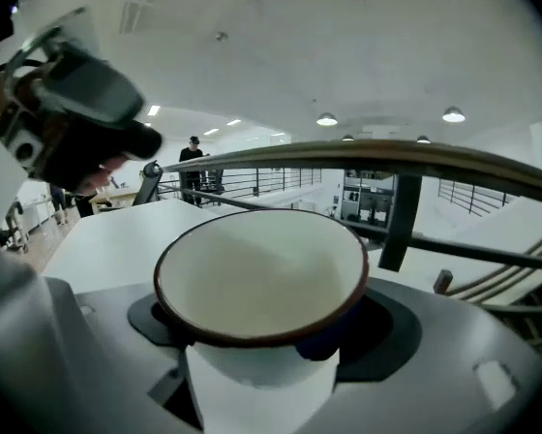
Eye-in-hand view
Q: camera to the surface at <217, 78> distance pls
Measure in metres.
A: It's roughly 2.074 m from the lens.
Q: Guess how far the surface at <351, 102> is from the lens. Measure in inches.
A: Maybe 141.3 in.
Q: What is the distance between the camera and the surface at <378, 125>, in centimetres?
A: 436.1 cm from the camera.
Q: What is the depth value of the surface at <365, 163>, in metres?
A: The surface at <365, 163> sits about 0.314 m away.
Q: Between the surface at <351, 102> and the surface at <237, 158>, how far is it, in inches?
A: I get 211.5 in.
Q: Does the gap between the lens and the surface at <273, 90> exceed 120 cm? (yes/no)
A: yes
